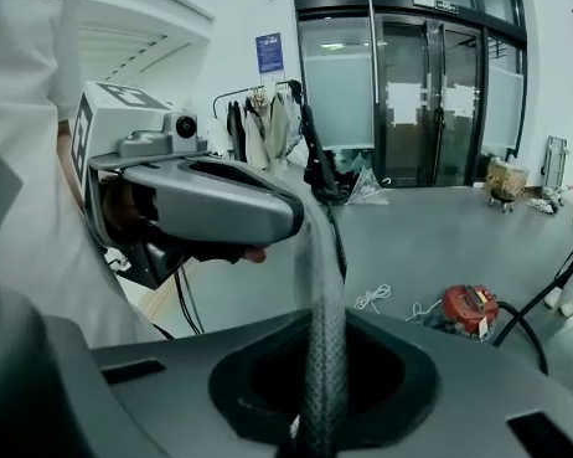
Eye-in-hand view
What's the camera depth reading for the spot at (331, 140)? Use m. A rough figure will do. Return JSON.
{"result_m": 2.4}
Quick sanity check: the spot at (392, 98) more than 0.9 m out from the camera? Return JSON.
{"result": true}
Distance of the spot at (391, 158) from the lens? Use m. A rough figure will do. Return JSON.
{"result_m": 2.3}
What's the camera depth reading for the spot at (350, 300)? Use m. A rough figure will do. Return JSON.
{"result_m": 1.2}
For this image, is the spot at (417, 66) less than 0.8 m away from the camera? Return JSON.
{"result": false}
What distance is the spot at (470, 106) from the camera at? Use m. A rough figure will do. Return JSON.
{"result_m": 1.5}
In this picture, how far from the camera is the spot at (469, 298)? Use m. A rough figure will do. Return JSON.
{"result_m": 0.5}
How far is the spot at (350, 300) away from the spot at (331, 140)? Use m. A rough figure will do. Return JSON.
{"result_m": 2.1}
